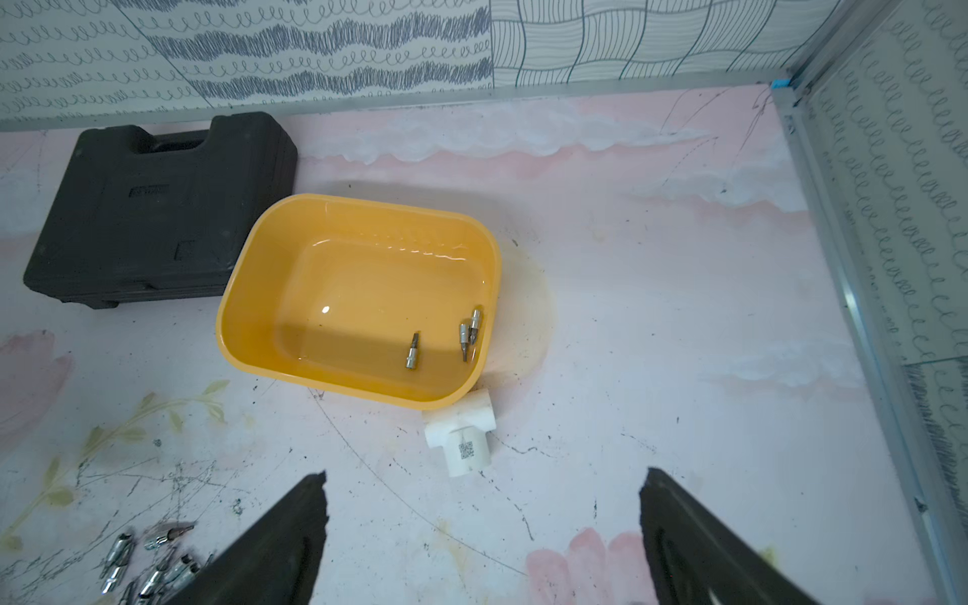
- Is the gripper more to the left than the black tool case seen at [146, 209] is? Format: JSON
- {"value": false}
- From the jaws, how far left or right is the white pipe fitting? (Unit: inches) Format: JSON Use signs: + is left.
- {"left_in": 0.7}
